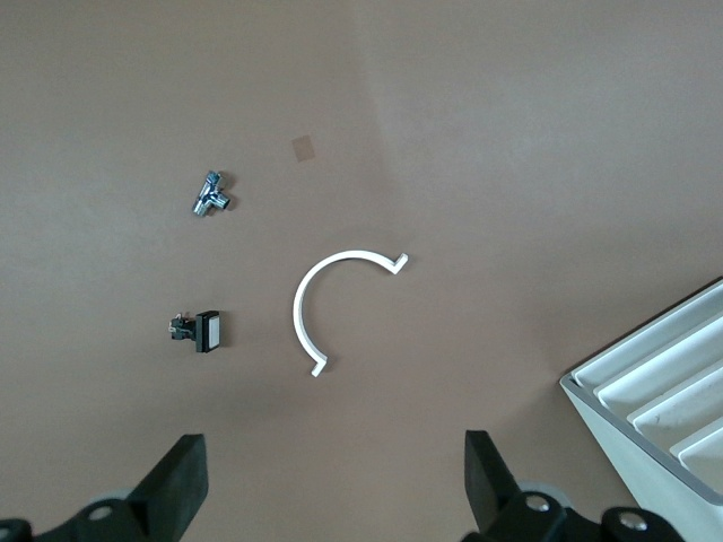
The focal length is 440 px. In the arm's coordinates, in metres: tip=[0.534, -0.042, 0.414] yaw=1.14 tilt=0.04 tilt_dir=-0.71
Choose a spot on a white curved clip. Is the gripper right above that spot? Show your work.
White curved clip: pixel (353, 254)
Where the gripper would land: (361, 282)
Offset right in the picture: about -0.010 m
Offset up in the picture: about 0.037 m
Picture right, in the arm's axes = (cos(yaw), sin(yaw)) = (cos(1.14), sin(1.14)) = (0.418, 0.909)
Picture up, in the arm's axes = (-sin(yaw), cos(yaw)) = (-0.909, 0.418)
Move = offset right * picture right + offset up * picture up = -0.010 * (0.418, 0.909) + 0.037 * (-0.909, 0.418) = (-0.038, 0.006) m
Goal = tip + move = (0.534, -0.042) + (-0.038, 0.006) = (0.496, -0.036) m
Distance to move = sqrt((-0.038)^2 + 0.006^2) = 0.038 m
Lined up (within 0.02 m)? 0.038 >= 0.02, so no
